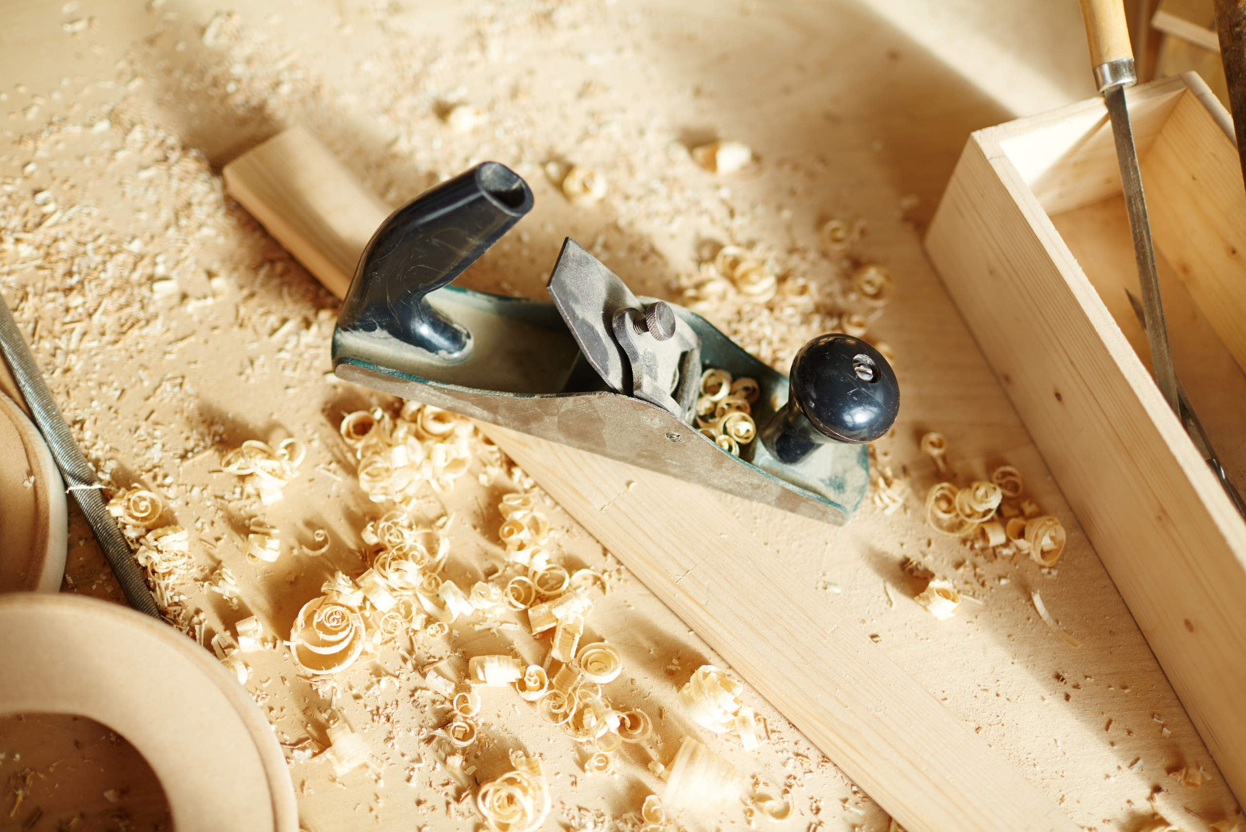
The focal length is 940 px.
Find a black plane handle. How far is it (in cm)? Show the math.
Pixel: (432, 257)
Edge pixels: (373, 331), (505, 167)
Apparent span = √((505 − 373)² + (331 − 167)²) = 211 px
Physical span ≈ 8.1 cm
Depth = focal length × physical span ÷ apparent span = 940 × 8.1 ÷ 211 = 36.1 cm
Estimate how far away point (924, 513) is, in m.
0.442
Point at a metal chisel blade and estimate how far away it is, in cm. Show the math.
Pixel: (1143, 247)
Edge pixels: (1113, 87), (1173, 411)
Apparent span = √((1173 − 1113)² + (411 − 87)²) = 330 px
Physical span ≈ 14.4 cm
Depth = focal length × physical span ÷ apparent span = 940 × 14.4 ÷ 330 = 41.0 cm
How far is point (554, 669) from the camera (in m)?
0.403
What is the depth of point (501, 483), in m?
0.444
